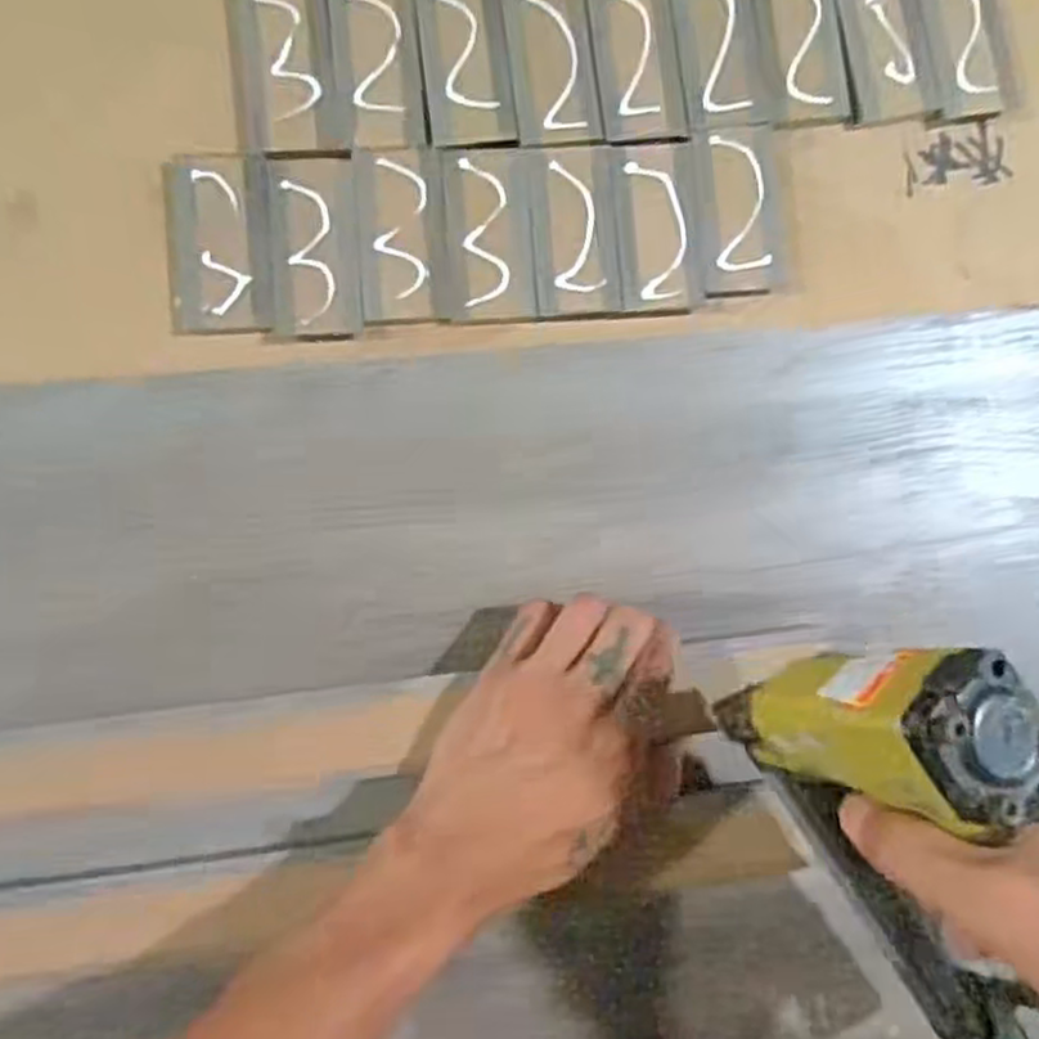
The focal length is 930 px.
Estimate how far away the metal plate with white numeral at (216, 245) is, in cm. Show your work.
Endpoints: (211, 156), (222, 333)
Real size ≈ 8.1 cm
Apparent size = √((222 − 211)² + (333 − 156)²) = 177 px
Depth = focal length × real size ÷ apparent size = 930 × 8.1 ÷ 177 = 42.6 cm
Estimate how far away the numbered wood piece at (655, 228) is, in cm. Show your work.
Endpoints: (648, 144), (662, 312)
Real size ≈ 8.0 cm
Apparent size = √((662 − 648)² + (312 − 144)²) = 169 px
Depth = focal length × real size ÷ apparent size = 930 × 8.0 ÷ 169 = 44.0 cm
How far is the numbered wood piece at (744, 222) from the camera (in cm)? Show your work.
Endpoints: (733, 128), (745, 294)
Real size ≈ 8.0 cm
Apparent size = √((745 − 733)² + (294 − 128)²) = 166 px
Depth = focal length × real size ÷ apparent size = 930 × 8.0 ÷ 166 = 44.8 cm
